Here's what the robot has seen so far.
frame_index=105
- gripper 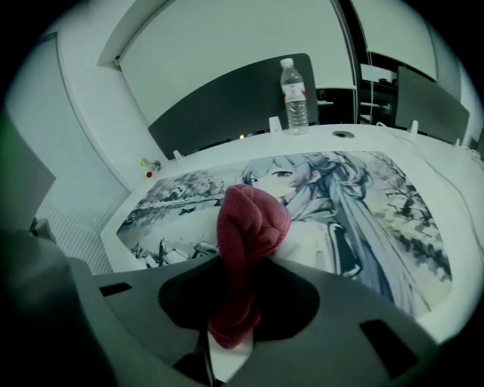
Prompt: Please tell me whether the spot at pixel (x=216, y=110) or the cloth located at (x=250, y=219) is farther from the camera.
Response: The spot at pixel (x=216, y=110)

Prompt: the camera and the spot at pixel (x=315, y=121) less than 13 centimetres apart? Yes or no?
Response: No

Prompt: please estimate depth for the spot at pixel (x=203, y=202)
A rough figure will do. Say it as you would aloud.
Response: Twenty-six centimetres

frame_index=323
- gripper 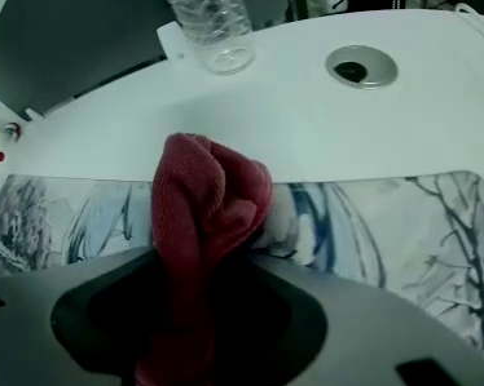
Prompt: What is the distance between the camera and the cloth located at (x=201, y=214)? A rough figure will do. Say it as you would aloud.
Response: Ten centimetres

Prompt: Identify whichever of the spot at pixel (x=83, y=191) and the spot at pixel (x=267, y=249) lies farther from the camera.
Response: The spot at pixel (x=83, y=191)

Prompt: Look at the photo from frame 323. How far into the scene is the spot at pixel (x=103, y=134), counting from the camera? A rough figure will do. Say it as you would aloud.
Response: Twenty-one centimetres

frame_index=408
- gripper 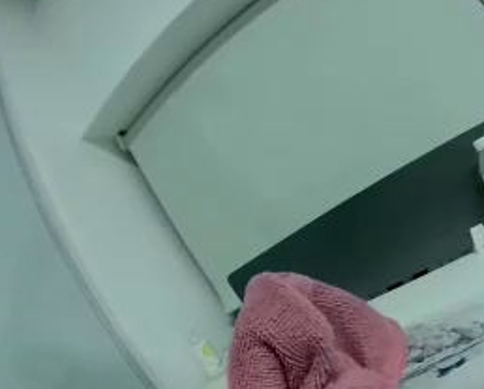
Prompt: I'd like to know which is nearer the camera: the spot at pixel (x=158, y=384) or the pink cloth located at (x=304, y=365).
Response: The pink cloth located at (x=304, y=365)

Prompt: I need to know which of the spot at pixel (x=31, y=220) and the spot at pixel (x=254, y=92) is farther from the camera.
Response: The spot at pixel (x=254, y=92)

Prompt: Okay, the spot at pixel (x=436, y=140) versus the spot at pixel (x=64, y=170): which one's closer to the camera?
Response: The spot at pixel (x=436, y=140)

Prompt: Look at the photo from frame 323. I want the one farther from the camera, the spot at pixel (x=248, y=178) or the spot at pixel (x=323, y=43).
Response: The spot at pixel (x=323, y=43)

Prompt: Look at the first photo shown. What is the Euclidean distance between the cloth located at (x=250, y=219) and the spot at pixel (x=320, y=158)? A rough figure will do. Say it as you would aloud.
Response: Twenty-five centimetres

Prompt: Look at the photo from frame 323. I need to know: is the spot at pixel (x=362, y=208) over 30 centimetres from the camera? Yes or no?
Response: No

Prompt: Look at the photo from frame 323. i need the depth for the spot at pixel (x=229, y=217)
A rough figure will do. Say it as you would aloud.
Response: Ten centimetres

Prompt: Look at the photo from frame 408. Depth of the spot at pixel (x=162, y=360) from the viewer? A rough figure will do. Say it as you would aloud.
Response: Seventy-four centimetres

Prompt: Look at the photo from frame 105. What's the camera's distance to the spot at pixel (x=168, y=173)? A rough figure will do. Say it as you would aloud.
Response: Fifty-two centimetres

